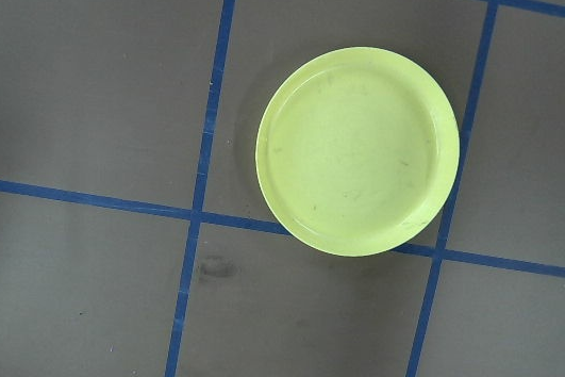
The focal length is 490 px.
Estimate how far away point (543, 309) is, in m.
0.490
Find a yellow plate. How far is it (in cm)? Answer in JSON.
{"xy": [358, 146], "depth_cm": 45.1}
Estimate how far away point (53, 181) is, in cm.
44.5
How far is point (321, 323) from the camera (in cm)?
47.9
